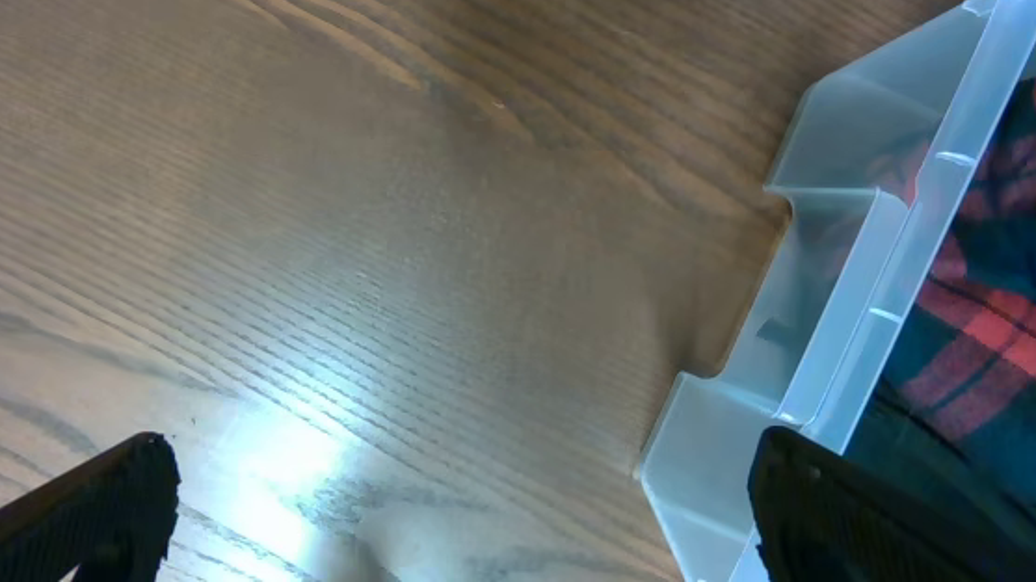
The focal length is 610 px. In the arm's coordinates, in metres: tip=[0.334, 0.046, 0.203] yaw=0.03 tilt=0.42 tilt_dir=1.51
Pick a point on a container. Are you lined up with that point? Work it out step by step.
Container: at (990, 54)
Spot straight below the gripper: (431, 298)
Offset right in the image ~ 0.161 m
Offset up in the image ~ 0.089 m
Image right, in the arm's axes = (cos(yaw), sin(yaw)) = (cos(0.03), sin(0.03)) = (1.000, 0.030)
Image up, in the arm's axes = (-sin(yaw), cos(yaw)) = (-0.030, 1.000)
Move = offset right * image right + offset up * image up = 0.161 * (1.000, 0.030) + 0.089 * (-0.030, 1.000) = (0.158, 0.094) m
New position = tip + move = (0.334, 0.046) + (0.158, 0.094) = (0.492, 0.140) m
Distance to move = sqrt(0.158**2 + 0.094**2) = 0.184 m
Lined up (within 0.02 m)? 0.184 >= 0.02, so no
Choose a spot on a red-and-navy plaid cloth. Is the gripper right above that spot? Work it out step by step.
Red-and-navy plaid cloth: at (964, 359)
Spot straight below the gripper: (431, 298)
Offset right in the image ~ 0.214 m
Offset up in the image ~ -0.014 m
Image right, in the arm's axes = (cos(yaw), sin(yaw)) = (cos(0.03), sin(0.03)) = (1.000, 0.030)
Image up, in the arm's axes = (-sin(yaw), cos(yaw)) = (-0.030, 1.000)
Move = offset right * image right + offset up * image up = 0.214 * (1.000, 0.030) + (-0.014) * (-0.030, 1.000) = (0.214, -0.008) m
New position = tip + move = (0.334, 0.046) + (0.214, -0.008) = (0.548, 0.038) m
Distance to move = sqrt(0.214**2 + (-0.008)**2) = 0.214 m
Lined up (within 0.02 m)? 0.214 >= 0.02, so no
